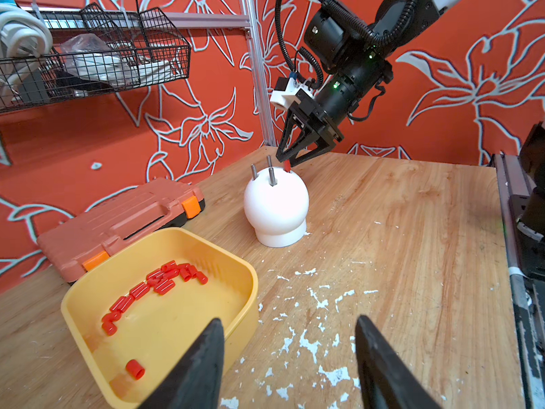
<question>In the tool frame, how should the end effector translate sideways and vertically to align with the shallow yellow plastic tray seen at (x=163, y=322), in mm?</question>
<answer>left: 168mm / down: 196mm</answer>
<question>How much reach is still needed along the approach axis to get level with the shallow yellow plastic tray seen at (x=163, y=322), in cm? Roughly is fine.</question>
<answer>15cm</answer>
